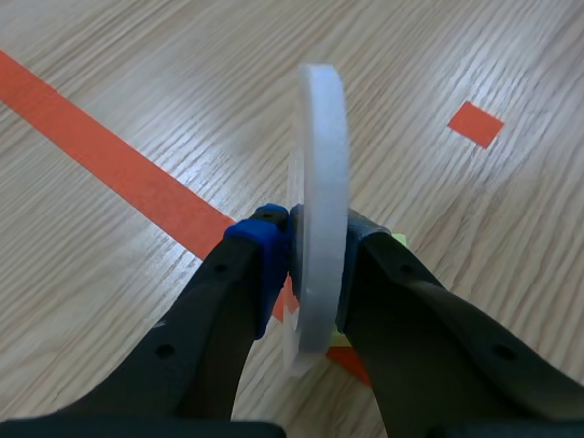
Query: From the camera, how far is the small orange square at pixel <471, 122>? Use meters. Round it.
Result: 0.18 meters
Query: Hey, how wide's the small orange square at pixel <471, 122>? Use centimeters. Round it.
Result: 2 centimeters
